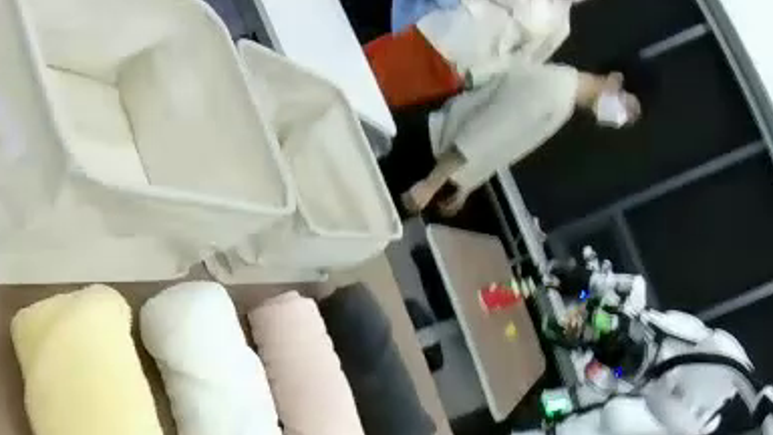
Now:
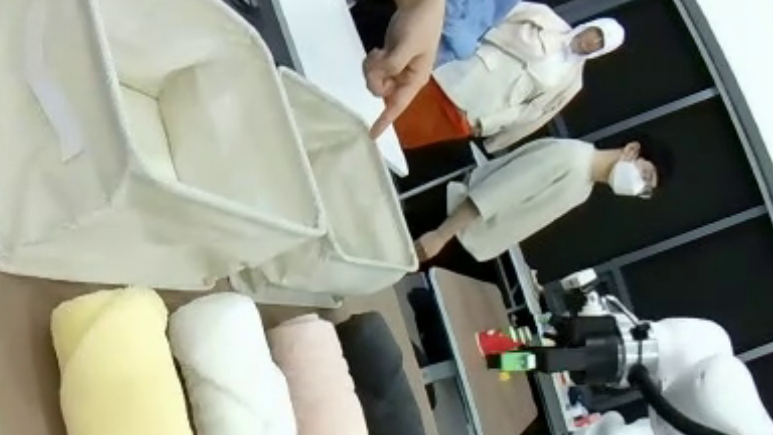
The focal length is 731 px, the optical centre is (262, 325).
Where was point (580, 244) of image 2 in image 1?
[579, 189]
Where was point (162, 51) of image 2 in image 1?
[114, 37]
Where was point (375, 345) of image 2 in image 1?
[360, 319]
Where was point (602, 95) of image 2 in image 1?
[591, 35]
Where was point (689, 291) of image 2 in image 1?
[693, 228]
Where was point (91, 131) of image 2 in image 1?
[31, 134]
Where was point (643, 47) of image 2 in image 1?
out of view
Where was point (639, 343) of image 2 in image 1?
moved
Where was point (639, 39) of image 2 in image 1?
out of view
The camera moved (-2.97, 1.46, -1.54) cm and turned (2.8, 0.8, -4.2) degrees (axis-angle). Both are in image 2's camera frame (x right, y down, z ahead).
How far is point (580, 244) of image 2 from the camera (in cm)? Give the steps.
Same point in image 1: (579, 189)
Lens distortion: too large to triangulate
Depth ≈ 412.6 cm
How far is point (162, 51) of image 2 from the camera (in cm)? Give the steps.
Same point in image 1: (114, 37)
Lens distortion: too large to triangulate
Depth ≈ 62.5 cm
